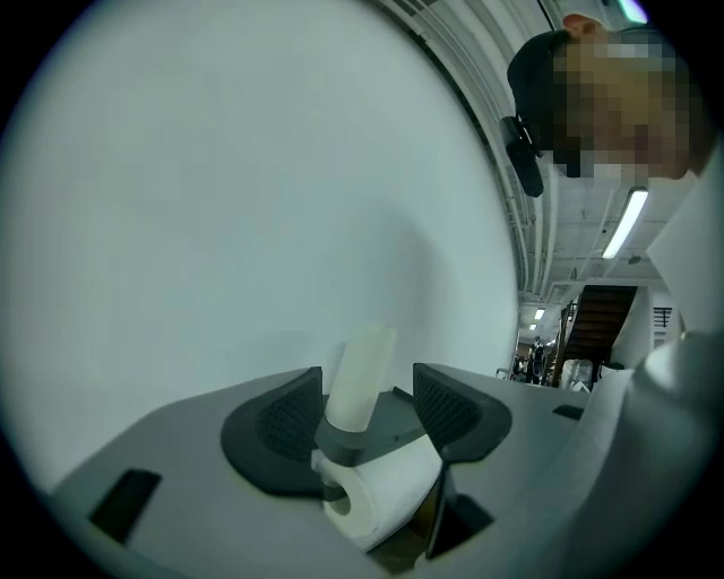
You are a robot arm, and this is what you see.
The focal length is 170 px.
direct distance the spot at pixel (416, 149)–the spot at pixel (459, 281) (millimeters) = 330
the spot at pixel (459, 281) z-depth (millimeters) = 417
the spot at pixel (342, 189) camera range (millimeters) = 188
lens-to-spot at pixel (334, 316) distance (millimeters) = 191
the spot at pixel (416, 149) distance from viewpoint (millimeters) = 284
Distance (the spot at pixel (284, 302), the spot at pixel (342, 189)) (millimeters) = 146
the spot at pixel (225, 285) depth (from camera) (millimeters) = 122
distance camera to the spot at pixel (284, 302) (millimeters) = 156
